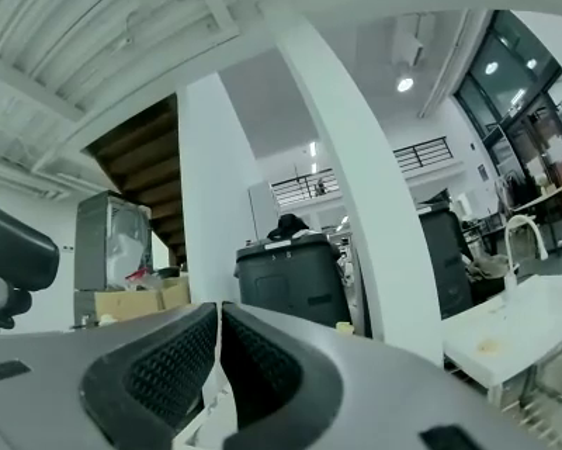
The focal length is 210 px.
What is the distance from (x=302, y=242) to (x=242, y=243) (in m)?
0.895

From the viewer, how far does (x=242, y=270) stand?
1.142 m

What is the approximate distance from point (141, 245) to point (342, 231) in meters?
6.735

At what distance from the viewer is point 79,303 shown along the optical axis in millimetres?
1217

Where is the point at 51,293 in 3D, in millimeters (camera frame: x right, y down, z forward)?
(-3107, 1141, 1859)

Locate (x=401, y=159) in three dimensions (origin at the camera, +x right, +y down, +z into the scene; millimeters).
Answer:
(3643, -1807, 6053)

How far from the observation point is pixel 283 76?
4553 millimetres

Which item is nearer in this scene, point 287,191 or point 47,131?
point 47,131

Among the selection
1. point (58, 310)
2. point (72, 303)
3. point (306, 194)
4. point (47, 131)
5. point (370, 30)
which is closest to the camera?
point (47, 131)

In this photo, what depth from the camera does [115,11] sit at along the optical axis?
2.256 feet

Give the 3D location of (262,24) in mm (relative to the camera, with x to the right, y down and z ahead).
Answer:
(-43, -1346, 1081)

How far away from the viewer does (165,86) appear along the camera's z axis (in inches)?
49.36

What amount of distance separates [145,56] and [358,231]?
6.229ft

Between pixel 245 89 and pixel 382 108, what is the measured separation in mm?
4587

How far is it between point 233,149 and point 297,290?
1.826 metres

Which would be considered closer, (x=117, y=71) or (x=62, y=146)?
(x=117, y=71)

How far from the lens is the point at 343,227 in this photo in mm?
7675

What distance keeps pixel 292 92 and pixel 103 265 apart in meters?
5.730

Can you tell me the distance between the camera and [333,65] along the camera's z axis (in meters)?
0.889

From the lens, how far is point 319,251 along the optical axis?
1110 millimetres

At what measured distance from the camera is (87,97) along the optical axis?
46.63 inches

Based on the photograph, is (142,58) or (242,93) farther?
(242,93)

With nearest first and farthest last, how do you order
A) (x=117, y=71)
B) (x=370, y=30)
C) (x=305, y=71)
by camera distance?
(x=305, y=71) < (x=117, y=71) < (x=370, y=30)
